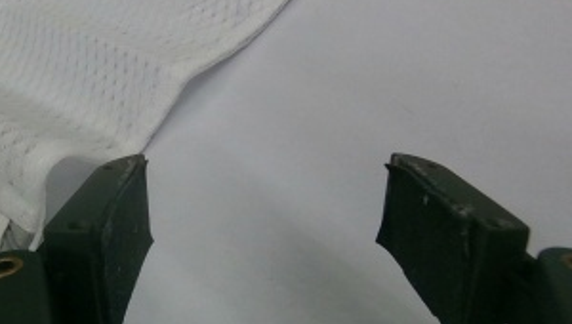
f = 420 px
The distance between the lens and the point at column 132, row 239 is 8.3 centimeters.
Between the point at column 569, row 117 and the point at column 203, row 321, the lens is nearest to the point at column 203, row 321.
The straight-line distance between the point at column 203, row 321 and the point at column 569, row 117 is 15.1 centimeters.
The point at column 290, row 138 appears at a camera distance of 16.5 centimeters.
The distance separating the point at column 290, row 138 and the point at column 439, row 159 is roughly 5.5 centimeters.
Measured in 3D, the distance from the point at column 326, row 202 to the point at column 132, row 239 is 8.1 centimeters.
